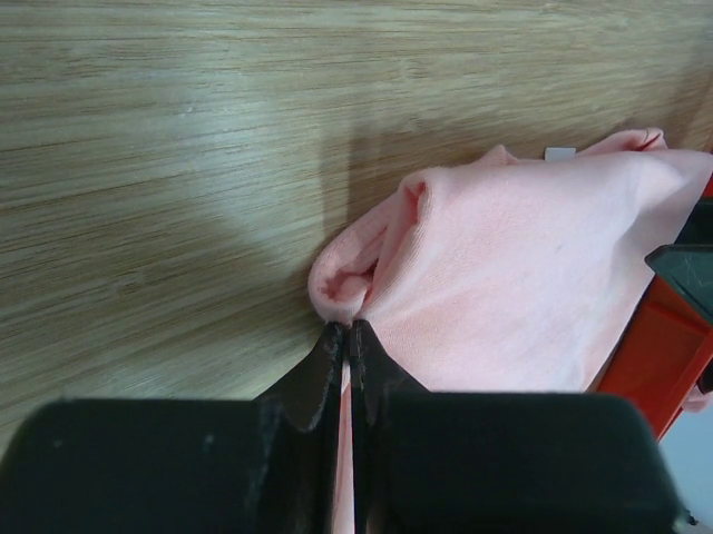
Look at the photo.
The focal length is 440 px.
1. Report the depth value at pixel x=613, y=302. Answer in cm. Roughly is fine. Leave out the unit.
27
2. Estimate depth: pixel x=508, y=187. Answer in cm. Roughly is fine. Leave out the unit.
15
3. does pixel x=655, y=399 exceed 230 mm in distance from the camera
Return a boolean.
True
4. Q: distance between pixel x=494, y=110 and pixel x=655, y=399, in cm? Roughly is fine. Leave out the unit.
47
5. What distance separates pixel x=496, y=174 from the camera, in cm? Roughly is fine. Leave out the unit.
14
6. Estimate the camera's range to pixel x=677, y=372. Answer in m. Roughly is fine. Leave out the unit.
0.45
